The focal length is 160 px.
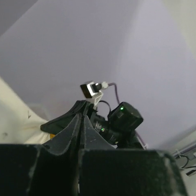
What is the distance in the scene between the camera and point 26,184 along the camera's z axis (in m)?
0.028

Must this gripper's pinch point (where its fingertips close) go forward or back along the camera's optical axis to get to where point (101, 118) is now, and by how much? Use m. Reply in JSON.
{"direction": "forward", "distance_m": 0.264}

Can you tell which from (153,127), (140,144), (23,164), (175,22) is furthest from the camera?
(153,127)

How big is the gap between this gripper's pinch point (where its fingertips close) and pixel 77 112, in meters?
0.233

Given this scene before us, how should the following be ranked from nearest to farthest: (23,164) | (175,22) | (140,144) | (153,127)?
1. (23,164)
2. (140,144)
3. (175,22)
4. (153,127)

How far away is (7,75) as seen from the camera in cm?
81.5

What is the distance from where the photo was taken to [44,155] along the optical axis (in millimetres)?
36

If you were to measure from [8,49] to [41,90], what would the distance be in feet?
0.880

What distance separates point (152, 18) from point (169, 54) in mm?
180

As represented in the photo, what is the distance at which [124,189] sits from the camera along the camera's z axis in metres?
0.029

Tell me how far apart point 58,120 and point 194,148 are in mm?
787

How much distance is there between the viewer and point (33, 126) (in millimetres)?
347

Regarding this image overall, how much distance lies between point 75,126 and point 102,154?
8.1 centimetres

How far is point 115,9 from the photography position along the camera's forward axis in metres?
0.727

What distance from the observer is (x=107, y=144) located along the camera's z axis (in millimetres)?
82

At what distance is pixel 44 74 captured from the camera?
0.808 m

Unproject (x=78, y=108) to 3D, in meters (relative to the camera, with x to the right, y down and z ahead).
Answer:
(-0.048, 0.025, 0.388)

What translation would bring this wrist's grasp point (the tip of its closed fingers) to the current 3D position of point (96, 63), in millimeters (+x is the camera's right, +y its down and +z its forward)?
(5, -187, 635)

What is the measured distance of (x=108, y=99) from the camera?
2.657 feet

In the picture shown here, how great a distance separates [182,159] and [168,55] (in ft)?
1.825

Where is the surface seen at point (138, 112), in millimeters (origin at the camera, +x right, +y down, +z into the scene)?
(109, 40, 435)

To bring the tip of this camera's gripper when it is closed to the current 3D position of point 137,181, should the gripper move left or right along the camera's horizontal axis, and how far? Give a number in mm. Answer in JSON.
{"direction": "right", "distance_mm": 22}

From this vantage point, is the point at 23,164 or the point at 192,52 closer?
the point at 23,164

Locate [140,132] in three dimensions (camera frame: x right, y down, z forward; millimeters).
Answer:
(223, 183, 851)

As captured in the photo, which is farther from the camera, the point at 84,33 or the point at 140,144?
the point at 84,33

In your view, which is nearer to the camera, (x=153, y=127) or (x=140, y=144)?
(x=140, y=144)

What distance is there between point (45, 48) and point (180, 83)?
681 millimetres
